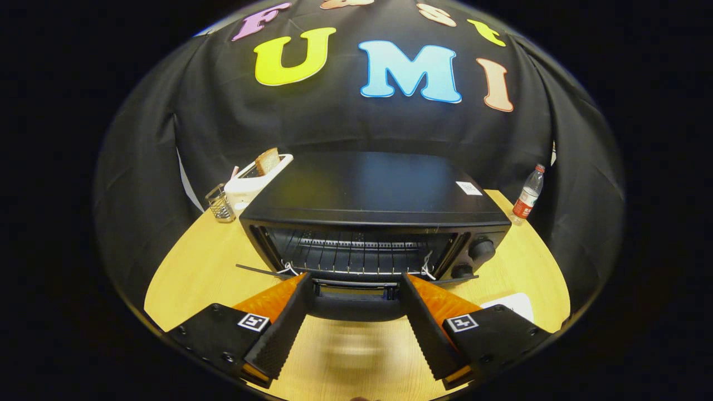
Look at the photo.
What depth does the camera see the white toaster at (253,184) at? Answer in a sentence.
The distance between the lens and the white toaster at (253,184) is 30.0 cm.

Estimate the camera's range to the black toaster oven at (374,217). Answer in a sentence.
The camera's distance to the black toaster oven at (374,217) comes out to 17.5 cm.

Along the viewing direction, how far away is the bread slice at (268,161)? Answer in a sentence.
The camera's distance to the bread slice at (268,161) comes out to 37.1 cm.

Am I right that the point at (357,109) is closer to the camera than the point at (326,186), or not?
no

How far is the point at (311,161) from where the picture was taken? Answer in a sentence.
In this image, the depth of the point at (311,161) is roughly 31.8 cm.

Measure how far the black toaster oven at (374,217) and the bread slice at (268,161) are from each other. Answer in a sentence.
As the crow flies, the black toaster oven at (374,217) to the bread slice at (268,161) is 32.9 cm.

